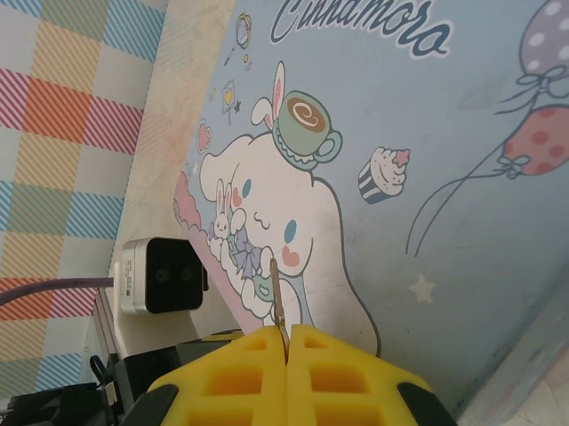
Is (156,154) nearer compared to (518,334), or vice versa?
(518,334)

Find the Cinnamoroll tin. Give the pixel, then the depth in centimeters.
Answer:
[427,160], 8.4 centimeters

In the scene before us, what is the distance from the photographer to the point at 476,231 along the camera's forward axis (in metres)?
0.073

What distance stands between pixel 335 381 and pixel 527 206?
5.2cm

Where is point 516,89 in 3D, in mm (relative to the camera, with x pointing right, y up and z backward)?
(48, 26, -71)

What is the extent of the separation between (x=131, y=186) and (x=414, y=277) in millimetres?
587

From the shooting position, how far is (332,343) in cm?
7.9

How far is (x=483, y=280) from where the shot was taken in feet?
0.234

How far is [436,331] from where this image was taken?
0.078 meters

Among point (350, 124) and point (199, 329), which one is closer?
point (350, 124)

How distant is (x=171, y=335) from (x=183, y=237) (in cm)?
19.8

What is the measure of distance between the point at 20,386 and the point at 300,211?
846 millimetres

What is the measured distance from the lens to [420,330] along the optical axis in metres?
0.081

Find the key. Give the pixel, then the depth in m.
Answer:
[276,297], 0.115 m

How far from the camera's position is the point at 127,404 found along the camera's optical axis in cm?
15.2

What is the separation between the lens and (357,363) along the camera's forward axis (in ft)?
0.232

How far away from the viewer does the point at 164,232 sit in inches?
17.10

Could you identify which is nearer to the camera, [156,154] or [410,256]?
[410,256]

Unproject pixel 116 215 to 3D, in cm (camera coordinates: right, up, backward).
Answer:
(-32.5, -0.2, -68.9)
